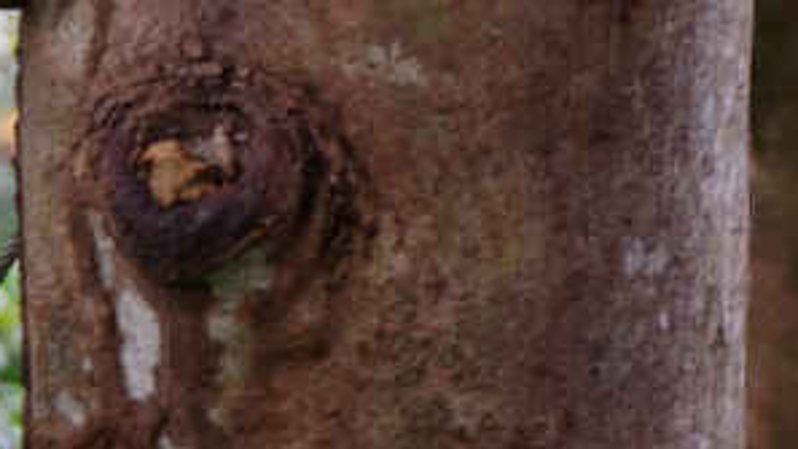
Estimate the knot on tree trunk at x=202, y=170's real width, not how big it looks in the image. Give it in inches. 3 in.
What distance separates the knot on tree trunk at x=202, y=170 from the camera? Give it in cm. 125 cm.
